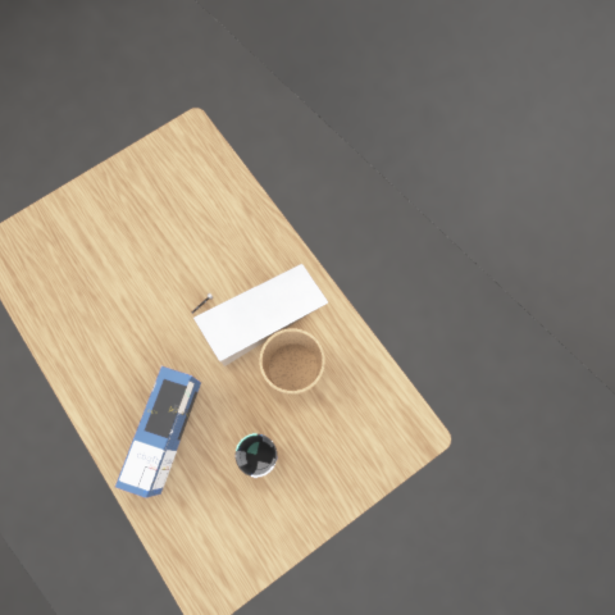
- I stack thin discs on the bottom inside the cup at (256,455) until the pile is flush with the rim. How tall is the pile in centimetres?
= 5.9
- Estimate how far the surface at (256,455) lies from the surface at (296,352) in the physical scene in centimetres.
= 15.1
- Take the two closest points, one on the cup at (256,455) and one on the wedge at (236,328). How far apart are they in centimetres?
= 10.7
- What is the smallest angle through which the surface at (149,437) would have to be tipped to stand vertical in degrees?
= 90
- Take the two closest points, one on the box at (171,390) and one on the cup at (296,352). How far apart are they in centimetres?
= 8.8
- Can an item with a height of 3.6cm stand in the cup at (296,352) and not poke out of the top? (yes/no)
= Yes.
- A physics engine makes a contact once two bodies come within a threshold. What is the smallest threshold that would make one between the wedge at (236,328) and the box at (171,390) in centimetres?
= 3.9
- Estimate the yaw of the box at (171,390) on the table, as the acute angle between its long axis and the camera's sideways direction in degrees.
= 73
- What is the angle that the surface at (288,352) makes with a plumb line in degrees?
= 89
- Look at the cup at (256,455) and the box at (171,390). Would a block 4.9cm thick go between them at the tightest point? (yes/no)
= Yes.
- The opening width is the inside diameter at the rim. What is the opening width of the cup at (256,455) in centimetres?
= 4.9
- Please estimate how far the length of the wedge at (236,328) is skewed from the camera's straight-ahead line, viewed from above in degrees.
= 56
